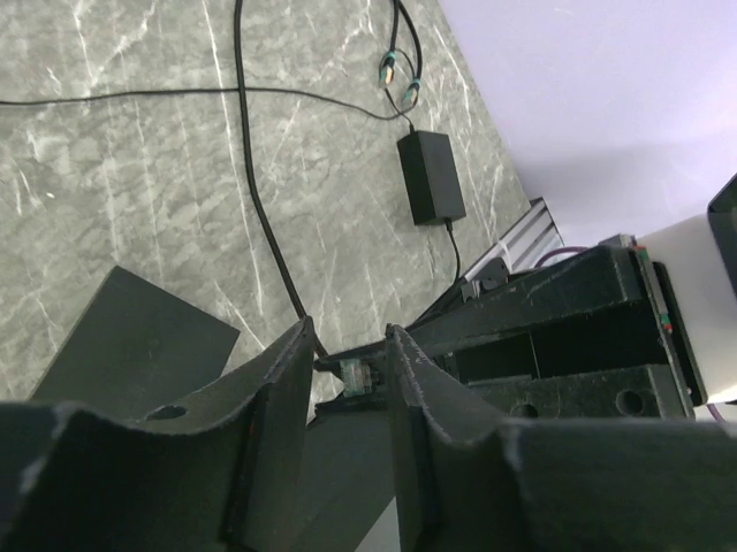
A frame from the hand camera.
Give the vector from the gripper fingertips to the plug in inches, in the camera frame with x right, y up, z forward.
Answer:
(0.1, -0.7, 0.8)
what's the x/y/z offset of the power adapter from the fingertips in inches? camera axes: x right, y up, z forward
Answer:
(3.2, 5.3, 14.3)
